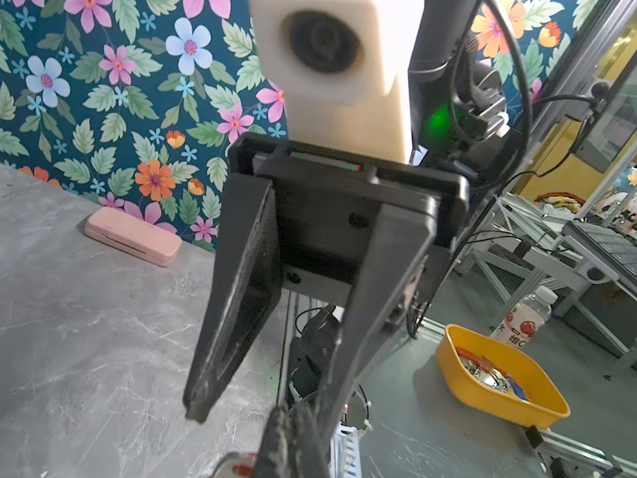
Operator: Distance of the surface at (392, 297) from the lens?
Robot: 12.5 centimeters
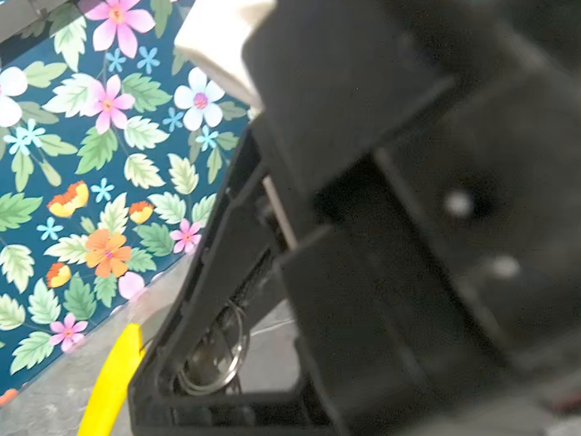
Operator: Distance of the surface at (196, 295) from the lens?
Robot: 9.5 centimeters
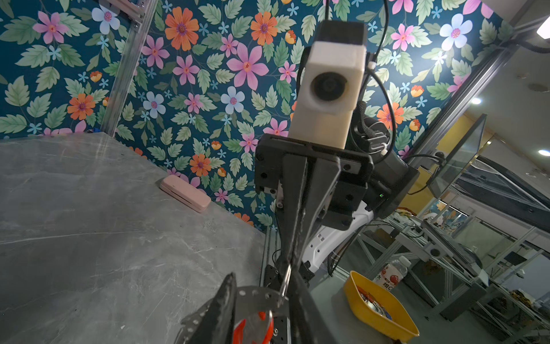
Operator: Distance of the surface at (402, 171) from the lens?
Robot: 40.1 centimeters
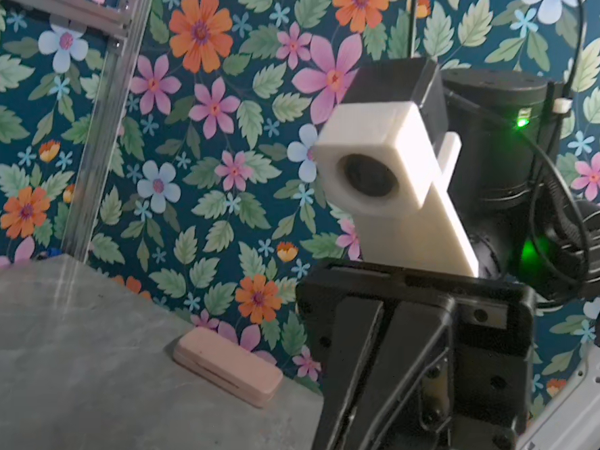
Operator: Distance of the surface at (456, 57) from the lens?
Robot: 66.9 centimeters
